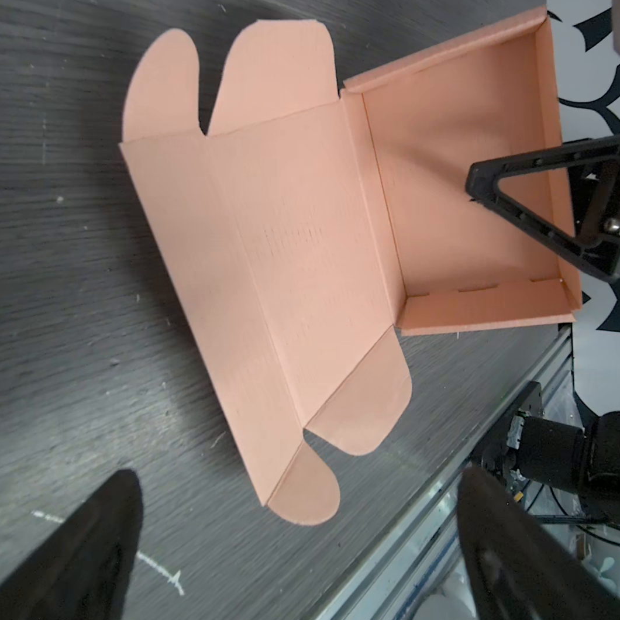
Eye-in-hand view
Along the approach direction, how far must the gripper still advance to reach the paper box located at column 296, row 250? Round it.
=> Around 13 centimetres forward.
